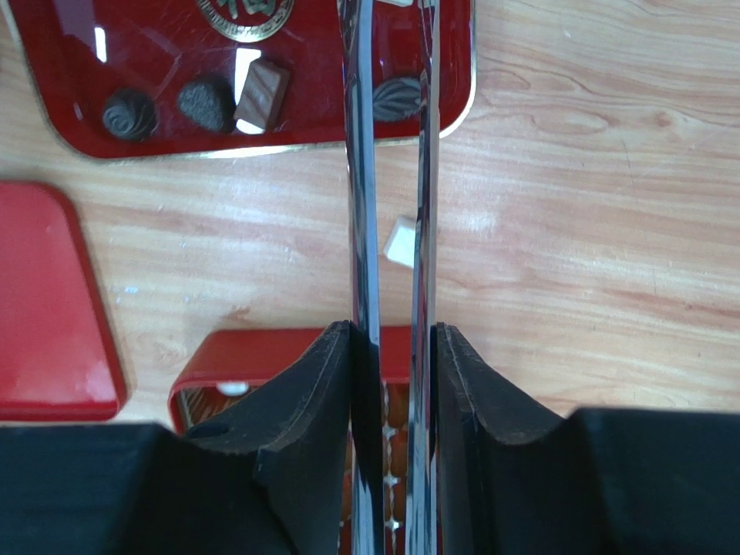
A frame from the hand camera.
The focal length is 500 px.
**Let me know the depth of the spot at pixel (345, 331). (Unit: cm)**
13.3cm.

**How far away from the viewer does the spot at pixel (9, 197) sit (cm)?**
32.6cm.

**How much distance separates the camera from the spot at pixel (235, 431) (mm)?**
73mm.

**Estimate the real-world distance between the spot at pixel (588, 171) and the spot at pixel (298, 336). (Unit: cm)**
21.3cm.

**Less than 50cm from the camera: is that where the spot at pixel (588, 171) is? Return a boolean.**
True

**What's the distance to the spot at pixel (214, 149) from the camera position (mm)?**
288mm.

